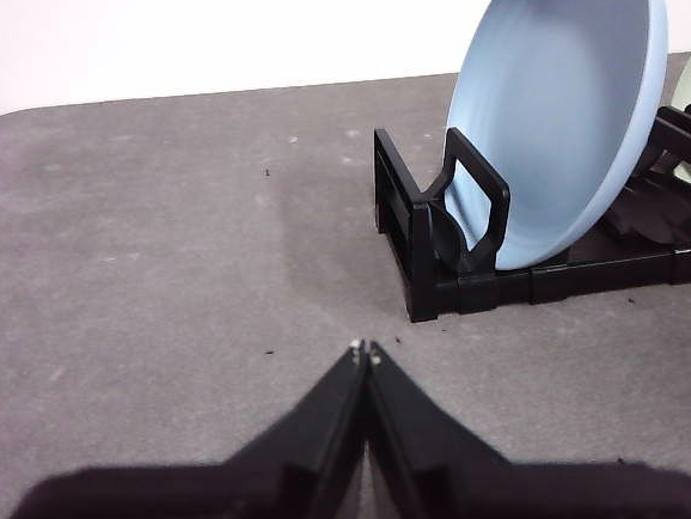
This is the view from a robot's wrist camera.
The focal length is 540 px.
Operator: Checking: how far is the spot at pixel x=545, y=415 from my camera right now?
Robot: Approx. 0.257 meters.
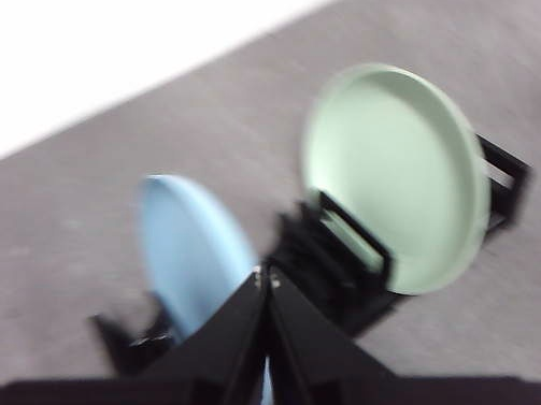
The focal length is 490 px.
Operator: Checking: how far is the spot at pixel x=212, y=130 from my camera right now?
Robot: Approx. 0.669 meters.
